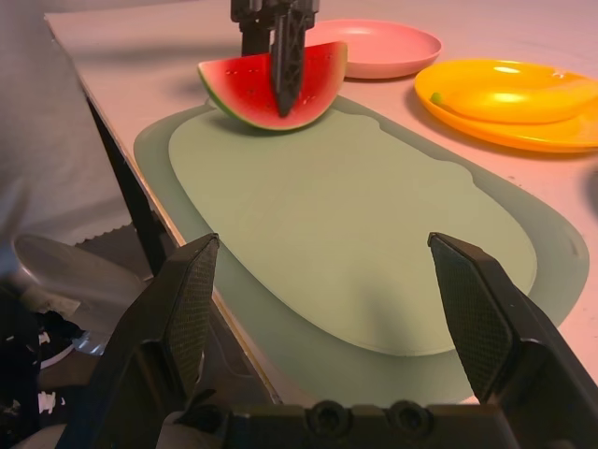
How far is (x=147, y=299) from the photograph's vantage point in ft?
0.293

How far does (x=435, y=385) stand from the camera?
168 millimetres

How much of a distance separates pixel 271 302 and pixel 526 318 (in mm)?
138

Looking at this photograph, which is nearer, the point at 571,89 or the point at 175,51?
the point at 571,89

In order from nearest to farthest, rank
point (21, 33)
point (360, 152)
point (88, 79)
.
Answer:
point (360, 152), point (88, 79), point (21, 33)

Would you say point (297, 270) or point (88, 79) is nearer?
point (297, 270)

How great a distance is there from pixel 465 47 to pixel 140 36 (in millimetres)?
469

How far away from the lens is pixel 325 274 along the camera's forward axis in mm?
213

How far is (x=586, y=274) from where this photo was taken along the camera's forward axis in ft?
0.696

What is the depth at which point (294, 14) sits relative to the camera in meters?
0.292

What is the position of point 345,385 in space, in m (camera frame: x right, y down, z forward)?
(0.024, 0.074, 0.168)

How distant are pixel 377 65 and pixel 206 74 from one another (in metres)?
0.199

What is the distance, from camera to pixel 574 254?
222 mm

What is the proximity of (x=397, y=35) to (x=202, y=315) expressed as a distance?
51.0 centimetres

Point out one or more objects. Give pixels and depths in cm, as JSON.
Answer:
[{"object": "watermelon wedge", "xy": [245, 88], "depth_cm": 30.3}]

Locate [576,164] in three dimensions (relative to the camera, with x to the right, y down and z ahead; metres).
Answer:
(0.228, -0.048, 0.293)

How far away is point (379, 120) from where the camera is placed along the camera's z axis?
345 millimetres

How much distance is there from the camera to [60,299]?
511 mm
